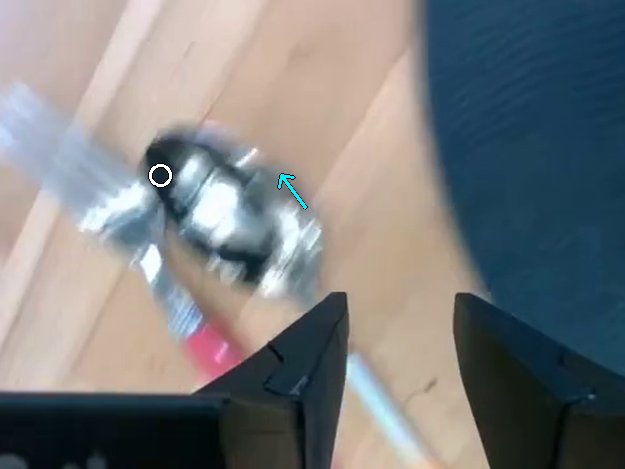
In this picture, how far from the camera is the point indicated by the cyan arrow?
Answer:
Somewhere near 0.148 metres.
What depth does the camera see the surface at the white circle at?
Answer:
Estimated at 0.153 metres.
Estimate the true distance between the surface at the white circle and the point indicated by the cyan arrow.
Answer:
Roughly 0.043 metres in a straight line.
